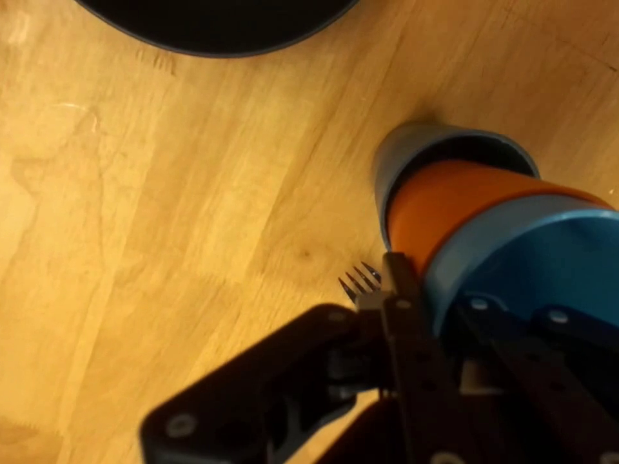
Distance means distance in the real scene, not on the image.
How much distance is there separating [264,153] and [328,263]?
8.4 cm

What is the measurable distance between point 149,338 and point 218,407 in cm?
25.3

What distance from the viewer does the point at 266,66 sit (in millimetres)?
266

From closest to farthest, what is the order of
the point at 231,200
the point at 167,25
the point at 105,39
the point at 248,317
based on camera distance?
the point at 167,25, the point at 105,39, the point at 231,200, the point at 248,317

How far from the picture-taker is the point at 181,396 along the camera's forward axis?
0.093 metres

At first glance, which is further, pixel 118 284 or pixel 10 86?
pixel 118 284

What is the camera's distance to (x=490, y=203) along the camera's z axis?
14.5cm

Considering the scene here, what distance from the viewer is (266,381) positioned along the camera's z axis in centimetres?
9.6

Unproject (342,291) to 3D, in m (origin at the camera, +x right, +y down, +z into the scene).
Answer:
(0.023, 0.041, 0.323)

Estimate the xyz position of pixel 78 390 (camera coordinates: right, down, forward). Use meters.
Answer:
(-0.160, 0.110, 0.333)

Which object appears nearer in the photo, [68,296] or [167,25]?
[167,25]

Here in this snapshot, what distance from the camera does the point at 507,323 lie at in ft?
0.386

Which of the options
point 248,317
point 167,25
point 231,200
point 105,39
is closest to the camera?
point 167,25

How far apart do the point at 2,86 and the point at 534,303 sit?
286 mm

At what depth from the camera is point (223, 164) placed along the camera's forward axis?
284mm

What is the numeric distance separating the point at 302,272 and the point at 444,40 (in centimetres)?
16.6

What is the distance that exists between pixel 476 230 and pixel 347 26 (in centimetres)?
17.0

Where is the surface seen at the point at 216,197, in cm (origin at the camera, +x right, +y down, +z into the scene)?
(-5.6, -2.1, 29.1)

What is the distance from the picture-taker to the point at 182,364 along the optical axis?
0.333m

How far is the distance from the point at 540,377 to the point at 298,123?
0.711ft

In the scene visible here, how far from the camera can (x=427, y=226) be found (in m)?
0.163

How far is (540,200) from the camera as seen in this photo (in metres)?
0.139
